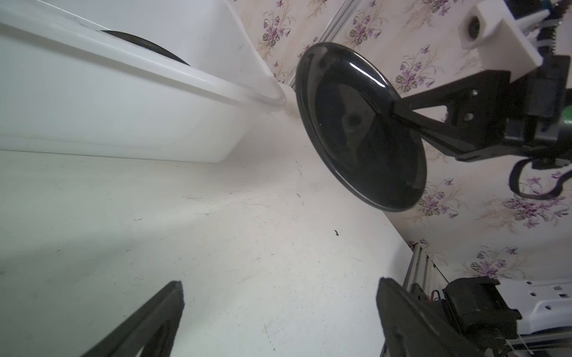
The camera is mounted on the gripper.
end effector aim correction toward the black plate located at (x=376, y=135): 10.0 centimetres to the right / 2.8 centimetres up
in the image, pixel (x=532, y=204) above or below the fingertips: above
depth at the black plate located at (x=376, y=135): 21.3 centimetres
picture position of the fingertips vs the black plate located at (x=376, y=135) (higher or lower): lower
